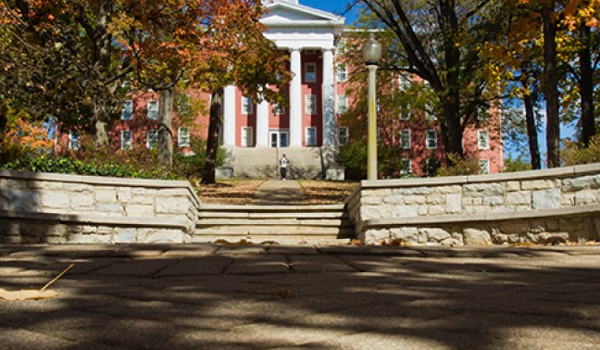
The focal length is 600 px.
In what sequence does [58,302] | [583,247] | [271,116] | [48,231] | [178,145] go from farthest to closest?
[271,116], [178,145], [48,231], [583,247], [58,302]

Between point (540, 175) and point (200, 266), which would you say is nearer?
point (200, 266)

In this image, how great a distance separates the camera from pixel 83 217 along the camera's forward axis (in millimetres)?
9026

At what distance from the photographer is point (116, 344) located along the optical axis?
6.66ft

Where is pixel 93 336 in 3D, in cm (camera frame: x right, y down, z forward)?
(-75, 59, 214)

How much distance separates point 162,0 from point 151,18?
65 cm

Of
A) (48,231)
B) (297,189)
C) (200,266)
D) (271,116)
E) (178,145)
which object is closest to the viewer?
(200,266)

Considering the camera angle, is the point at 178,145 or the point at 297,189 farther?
the point at 178,145

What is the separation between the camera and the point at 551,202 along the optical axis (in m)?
8.99

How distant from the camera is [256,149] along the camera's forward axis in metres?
45.0

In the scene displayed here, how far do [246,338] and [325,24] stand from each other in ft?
152

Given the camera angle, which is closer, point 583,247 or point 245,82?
point 583,247

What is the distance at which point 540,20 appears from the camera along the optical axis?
14.2 m

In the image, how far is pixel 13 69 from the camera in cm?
1032

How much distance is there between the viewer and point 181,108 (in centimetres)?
3965

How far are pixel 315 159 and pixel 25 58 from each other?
32.9 m

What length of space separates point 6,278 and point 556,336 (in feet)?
9.82

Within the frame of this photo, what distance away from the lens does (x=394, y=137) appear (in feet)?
144

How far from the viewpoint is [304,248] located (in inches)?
236

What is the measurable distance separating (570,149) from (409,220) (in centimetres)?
369

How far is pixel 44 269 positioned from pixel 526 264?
3599mm

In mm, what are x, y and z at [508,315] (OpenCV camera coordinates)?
(903, 609, 2608)

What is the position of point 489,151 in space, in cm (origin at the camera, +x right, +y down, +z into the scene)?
(1568, -191, 5058)
